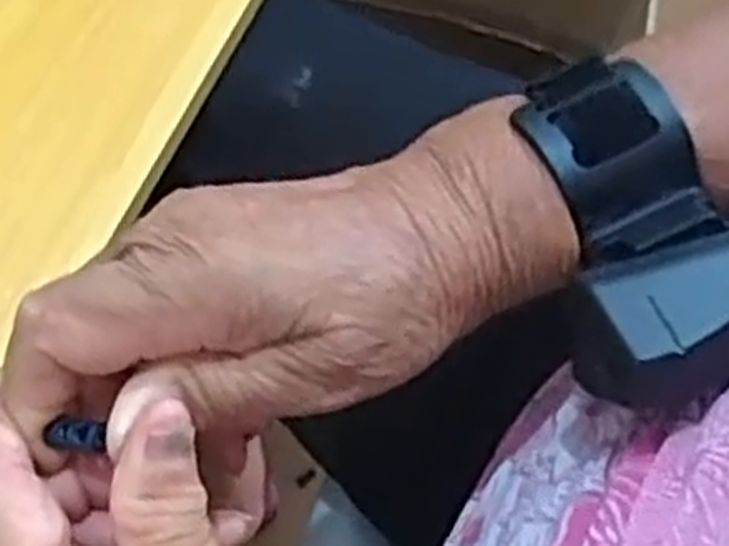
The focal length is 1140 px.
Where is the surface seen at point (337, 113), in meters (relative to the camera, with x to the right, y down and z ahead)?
(-0.011, -0.062, 0.450)

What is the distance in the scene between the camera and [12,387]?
0.926 feet

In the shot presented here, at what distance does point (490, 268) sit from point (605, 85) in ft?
0.19

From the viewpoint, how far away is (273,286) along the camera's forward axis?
0.899 feet

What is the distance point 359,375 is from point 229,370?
0.03m

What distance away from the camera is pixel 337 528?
49.1 centimetres

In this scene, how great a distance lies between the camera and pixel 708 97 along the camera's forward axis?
0.31 metres

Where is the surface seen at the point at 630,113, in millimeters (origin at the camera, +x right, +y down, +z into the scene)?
(67, -41, 307)

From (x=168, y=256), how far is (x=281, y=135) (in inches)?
7.09

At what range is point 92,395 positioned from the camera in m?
0.29

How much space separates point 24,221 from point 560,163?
19.9cm

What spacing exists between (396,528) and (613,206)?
0.762 ft

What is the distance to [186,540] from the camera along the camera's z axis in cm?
26.2

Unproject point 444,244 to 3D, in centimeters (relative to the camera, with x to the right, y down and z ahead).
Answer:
(2.0, -0.7, 29.6)

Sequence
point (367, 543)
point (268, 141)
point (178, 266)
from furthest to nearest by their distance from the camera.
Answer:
point (367, 543) → point (268, 141) → point (178, 266)

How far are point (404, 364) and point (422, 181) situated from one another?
0.05m

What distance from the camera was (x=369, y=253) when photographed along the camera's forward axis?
288 millimetres

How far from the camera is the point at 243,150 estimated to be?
0.44 m

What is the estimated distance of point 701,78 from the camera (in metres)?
0.31

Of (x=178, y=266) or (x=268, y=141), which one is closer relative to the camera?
(x=178, y=266)

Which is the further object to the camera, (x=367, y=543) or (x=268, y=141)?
(x=367, y=543)

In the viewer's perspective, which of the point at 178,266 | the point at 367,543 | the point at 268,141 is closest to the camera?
the point at 178,266
